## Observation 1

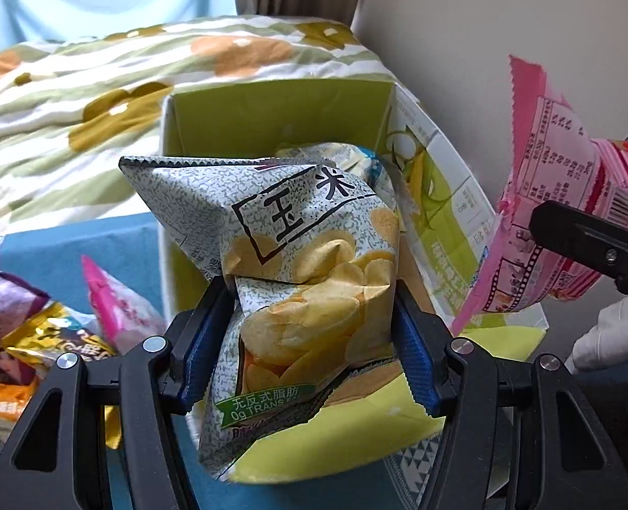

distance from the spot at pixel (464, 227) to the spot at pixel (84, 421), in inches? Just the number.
11.4
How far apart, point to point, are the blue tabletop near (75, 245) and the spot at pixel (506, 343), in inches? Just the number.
16.9
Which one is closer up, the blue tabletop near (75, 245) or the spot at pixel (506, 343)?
spot at pixel (506, 343)
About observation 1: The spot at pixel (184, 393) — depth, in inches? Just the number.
2.7
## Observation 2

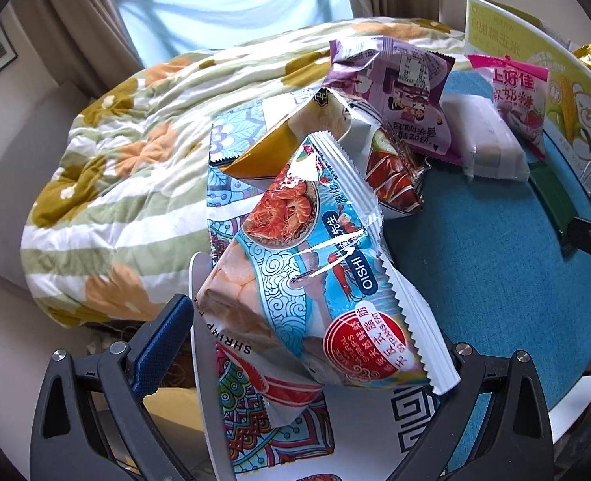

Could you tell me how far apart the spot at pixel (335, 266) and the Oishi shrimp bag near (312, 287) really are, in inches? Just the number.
0.4
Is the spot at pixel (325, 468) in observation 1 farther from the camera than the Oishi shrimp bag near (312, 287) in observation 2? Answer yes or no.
Yes
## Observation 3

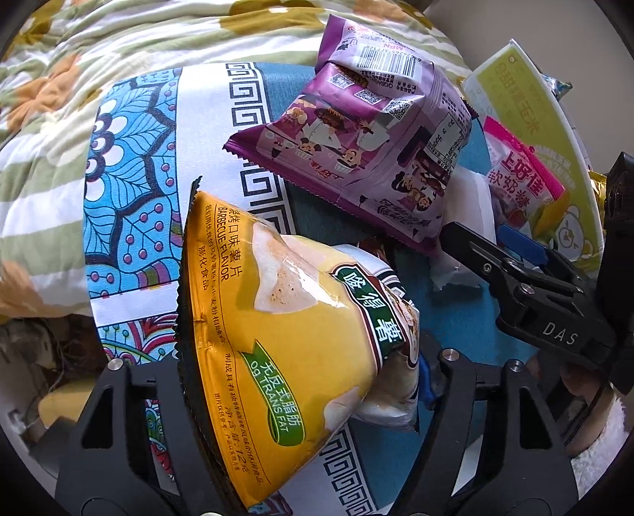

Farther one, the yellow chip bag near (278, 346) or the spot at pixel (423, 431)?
spot at pixel (423, 431)
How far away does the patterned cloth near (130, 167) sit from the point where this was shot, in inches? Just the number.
4.2
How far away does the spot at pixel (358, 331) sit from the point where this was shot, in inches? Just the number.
2.6
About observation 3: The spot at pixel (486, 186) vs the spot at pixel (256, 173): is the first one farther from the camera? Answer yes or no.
Yes
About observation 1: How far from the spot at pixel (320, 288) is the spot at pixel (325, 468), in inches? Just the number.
4.8
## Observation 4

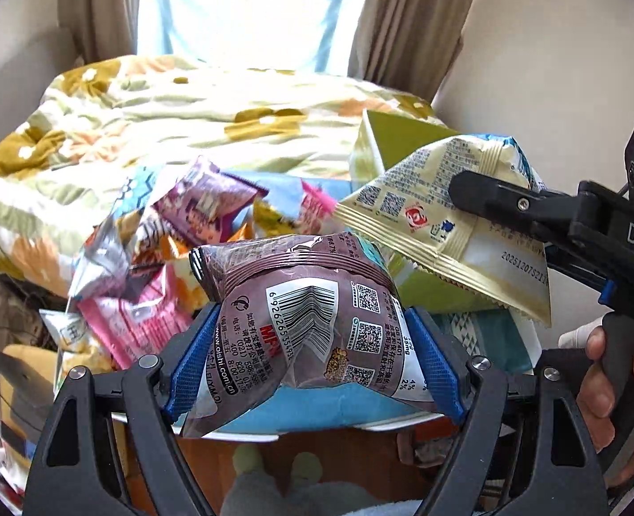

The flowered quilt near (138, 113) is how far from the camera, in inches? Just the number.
29.0
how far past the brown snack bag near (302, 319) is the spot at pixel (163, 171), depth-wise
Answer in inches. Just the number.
12.8
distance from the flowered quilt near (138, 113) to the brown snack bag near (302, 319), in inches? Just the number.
41.7
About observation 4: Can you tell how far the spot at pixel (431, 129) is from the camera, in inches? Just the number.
16.8
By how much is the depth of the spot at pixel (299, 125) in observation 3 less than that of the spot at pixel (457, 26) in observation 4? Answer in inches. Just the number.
30.2
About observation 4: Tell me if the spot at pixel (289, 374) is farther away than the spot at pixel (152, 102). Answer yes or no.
No
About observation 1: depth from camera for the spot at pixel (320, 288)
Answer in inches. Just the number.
3.7
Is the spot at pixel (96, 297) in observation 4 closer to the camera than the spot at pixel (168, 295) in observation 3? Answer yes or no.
No
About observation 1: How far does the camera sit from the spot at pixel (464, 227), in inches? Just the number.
10.4
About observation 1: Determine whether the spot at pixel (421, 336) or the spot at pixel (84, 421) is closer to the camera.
spot at pixel (84, 421)
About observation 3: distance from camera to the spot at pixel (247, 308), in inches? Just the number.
2.7
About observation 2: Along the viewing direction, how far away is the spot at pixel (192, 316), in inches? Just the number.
4.1
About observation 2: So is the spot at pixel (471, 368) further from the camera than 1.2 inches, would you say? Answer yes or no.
Yes
